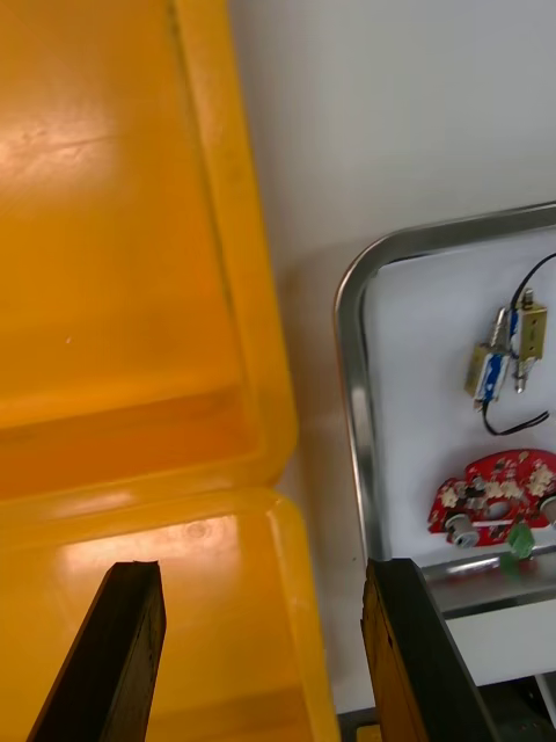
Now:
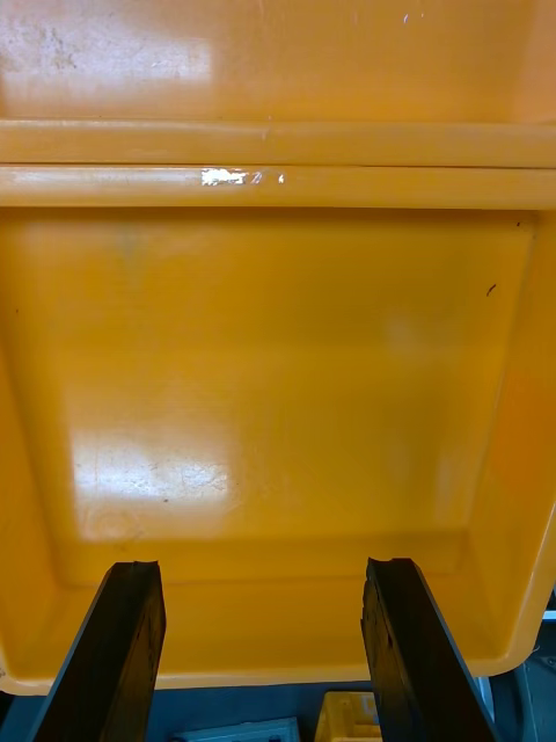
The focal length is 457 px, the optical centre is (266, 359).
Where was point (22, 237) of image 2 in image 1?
out of view
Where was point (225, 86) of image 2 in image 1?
out of view
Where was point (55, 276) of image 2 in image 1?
out of view
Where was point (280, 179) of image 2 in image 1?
out of view
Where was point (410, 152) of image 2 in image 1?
[35, 514]
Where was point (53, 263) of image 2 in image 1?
out of view
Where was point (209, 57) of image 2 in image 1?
out of view
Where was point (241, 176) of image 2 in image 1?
out of view
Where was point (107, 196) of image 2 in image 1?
out of view
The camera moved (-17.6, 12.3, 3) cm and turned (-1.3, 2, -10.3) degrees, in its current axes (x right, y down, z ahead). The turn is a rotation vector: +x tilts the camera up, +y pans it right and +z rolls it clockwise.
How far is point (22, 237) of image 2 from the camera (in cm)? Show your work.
Match in image 1: out of view, so can't triangulate
Estimated depth: about 23.7 cm
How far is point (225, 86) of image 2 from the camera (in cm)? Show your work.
Match in image 1: out of view, so can't triangulate
Estimated depth: about 21.5 cm
